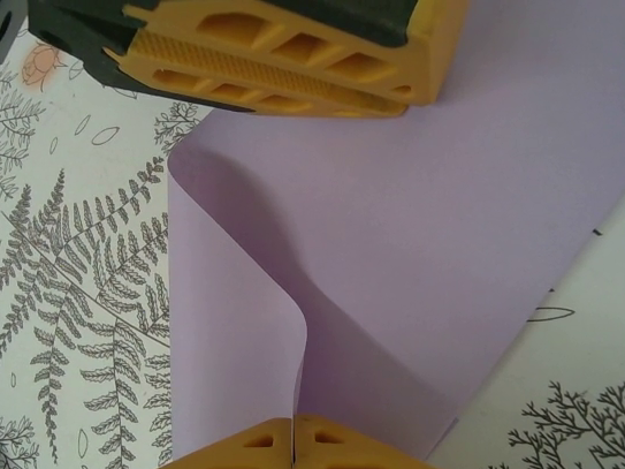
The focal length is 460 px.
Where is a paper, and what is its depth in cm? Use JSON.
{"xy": [417, 233], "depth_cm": 9.9}
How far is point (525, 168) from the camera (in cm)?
9.2
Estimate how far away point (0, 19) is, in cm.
8.2
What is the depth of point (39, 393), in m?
0.148
